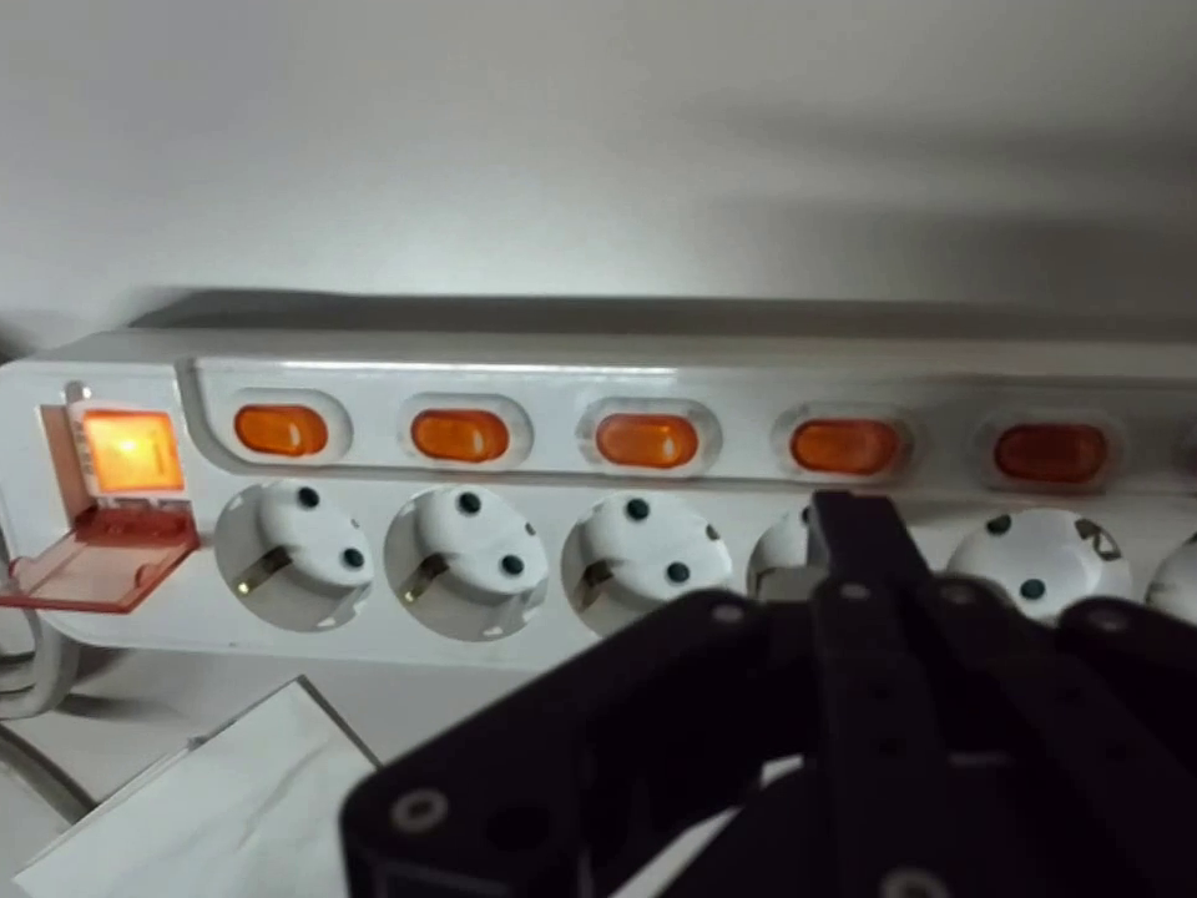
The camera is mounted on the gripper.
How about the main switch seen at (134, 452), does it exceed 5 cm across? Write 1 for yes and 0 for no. 0
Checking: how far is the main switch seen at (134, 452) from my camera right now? 21.4 cm.
